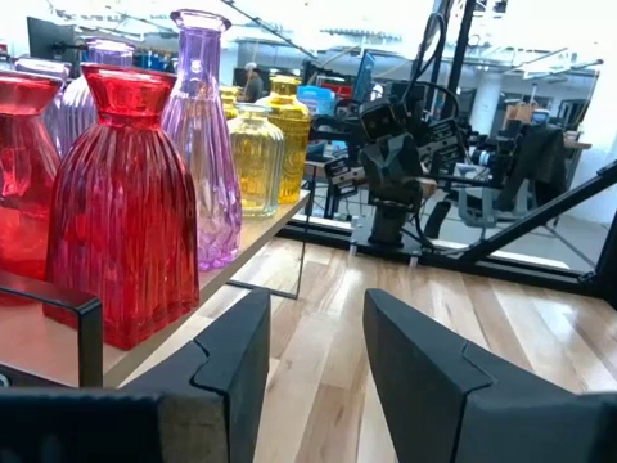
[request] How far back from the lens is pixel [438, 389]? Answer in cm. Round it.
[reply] Seen from the camera, pixel [438, 389] lies at a depth of 7 centimetres.
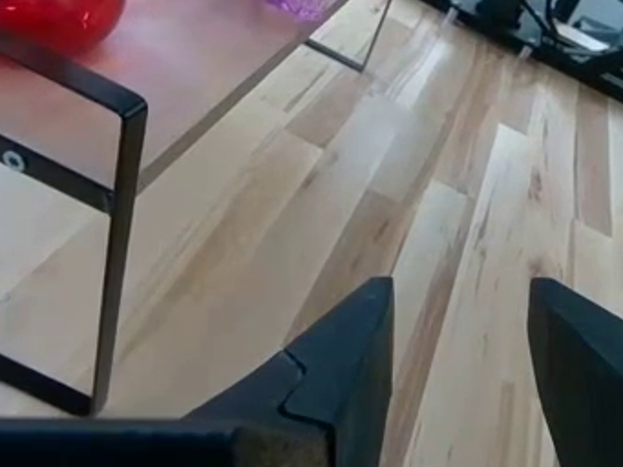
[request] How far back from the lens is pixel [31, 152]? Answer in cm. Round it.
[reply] Seen from the camera, pixel [31, 152] lies at a depth of 20 centimetres.
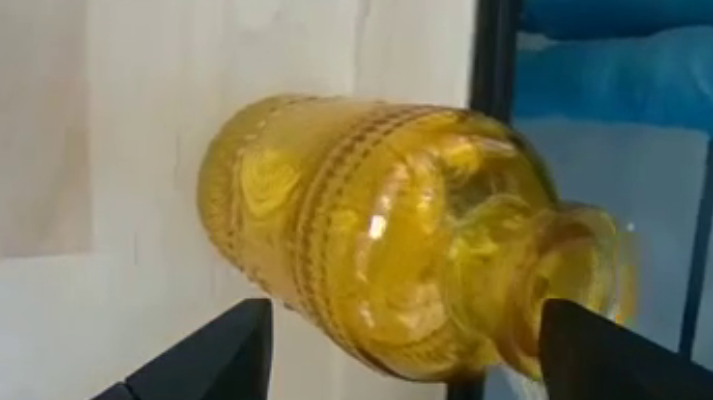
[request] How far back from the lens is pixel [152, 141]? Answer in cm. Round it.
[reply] Seen from the camera, pixel [152, 141] lies at a depth of 20 centimetres.
